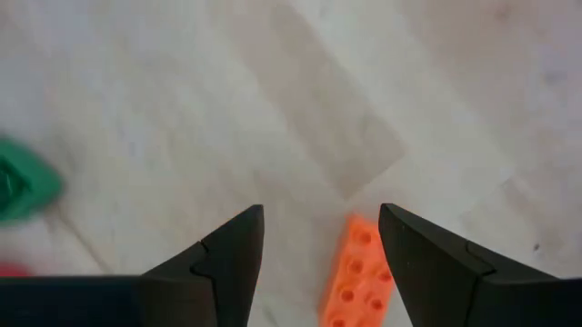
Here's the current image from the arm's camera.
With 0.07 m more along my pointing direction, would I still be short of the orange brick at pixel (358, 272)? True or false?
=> False
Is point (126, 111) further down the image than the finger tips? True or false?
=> False.
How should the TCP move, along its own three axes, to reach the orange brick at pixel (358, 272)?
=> It's 27 mm right, 58 mm down and 37 mm forward.
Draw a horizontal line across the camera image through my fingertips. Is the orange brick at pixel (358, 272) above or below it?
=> In the camera image, the orange brick at pixel (358, 272) is below the fingertips.
